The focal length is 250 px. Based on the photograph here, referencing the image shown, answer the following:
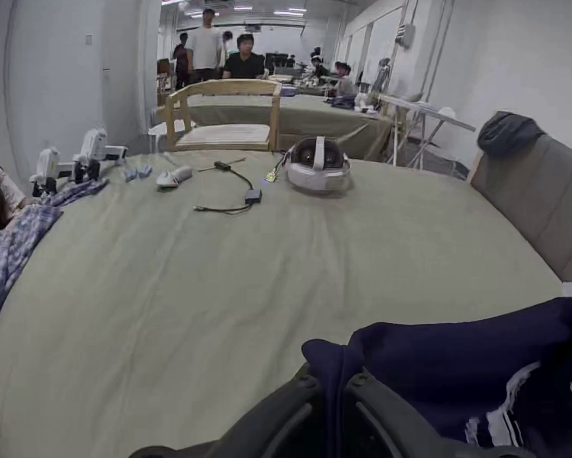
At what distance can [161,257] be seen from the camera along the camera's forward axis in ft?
1.498

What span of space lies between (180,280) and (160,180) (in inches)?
15.67

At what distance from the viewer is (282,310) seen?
14.63 inches

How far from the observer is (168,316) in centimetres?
35.2

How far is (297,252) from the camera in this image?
19.03 inches

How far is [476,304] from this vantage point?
37.8cm

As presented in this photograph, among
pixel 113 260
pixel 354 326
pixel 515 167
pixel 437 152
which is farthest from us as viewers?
pixel 437 152

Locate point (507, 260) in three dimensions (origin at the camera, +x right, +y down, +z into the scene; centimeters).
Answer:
(61.2, 7.0, 49.8)

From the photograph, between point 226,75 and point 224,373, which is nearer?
point 224,373

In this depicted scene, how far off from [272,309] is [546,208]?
92.7 centimetres

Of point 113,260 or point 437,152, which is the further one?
point 437,152

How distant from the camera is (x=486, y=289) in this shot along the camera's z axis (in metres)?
0.411

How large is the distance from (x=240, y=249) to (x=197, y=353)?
22.2 cm

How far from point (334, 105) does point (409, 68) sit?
6.671ft

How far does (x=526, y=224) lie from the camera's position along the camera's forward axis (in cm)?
61.4

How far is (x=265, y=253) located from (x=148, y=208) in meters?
0.363

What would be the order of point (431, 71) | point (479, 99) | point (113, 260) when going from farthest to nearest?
1. point (431, 71)
2. point (479, 99)
3. point (113, 260)

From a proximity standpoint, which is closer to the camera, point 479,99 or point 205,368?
point 205,368

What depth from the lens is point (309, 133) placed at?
1918mm

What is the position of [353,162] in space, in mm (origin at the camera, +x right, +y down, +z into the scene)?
(259, -269, 946)

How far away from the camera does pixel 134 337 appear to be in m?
0.316

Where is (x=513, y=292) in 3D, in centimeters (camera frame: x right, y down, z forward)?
(52.8, 13.5, 40.0)

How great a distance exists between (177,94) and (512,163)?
5.096 feet
